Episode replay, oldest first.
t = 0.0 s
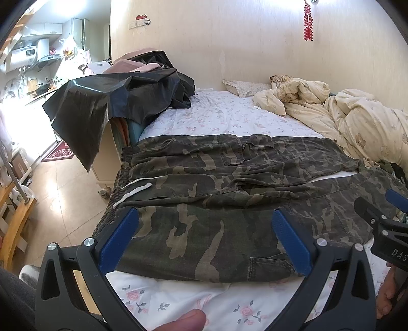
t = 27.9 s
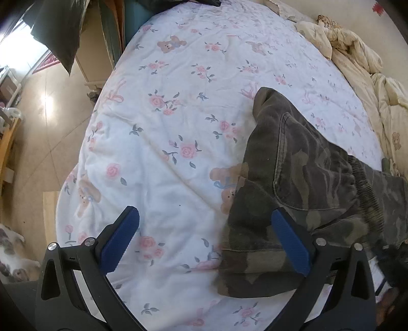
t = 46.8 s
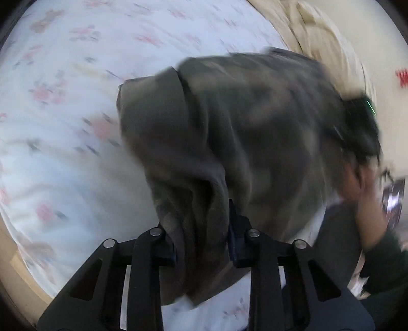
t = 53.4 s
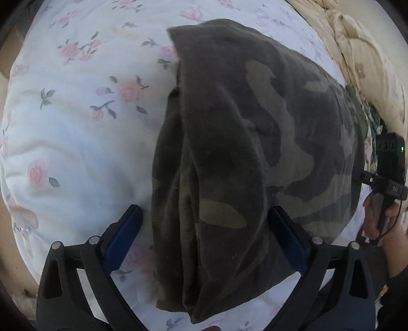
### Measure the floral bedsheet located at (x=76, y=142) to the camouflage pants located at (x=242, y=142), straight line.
Best guess: 114 millimetres.

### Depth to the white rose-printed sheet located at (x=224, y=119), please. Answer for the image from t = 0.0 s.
Maybe 790 millimetres.

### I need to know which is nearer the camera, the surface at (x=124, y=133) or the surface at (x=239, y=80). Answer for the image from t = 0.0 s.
The surface at (x=124, y=133), I think.

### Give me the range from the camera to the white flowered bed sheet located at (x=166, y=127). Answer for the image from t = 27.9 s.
About 194 millimetres from the camera.

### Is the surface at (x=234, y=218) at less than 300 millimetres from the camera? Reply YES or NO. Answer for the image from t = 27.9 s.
YES.

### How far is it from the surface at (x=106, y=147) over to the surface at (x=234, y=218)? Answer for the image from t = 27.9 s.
I'd say 179 millimetres.

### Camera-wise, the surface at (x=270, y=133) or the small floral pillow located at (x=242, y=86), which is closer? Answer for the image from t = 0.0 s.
The closer one is the surface at (x=270, y=133).

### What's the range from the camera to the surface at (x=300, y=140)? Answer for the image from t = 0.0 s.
Approximately 598 millimetres.

